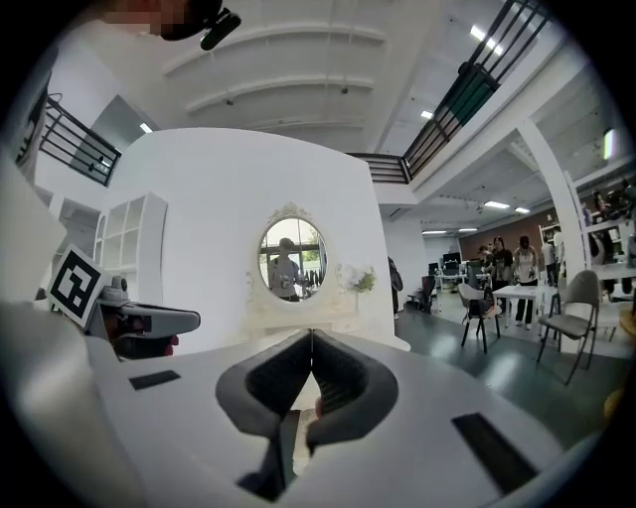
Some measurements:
[INFO] estimated depth of the spot at pixel (x=284, y=169): 106 centimeters
[INFO] estimated depth of the spot at pixel (x=365, y=298): 96 centimeters
[INFO] the spot at pixel (x=234, y=132) observed depth: 114 centimeters
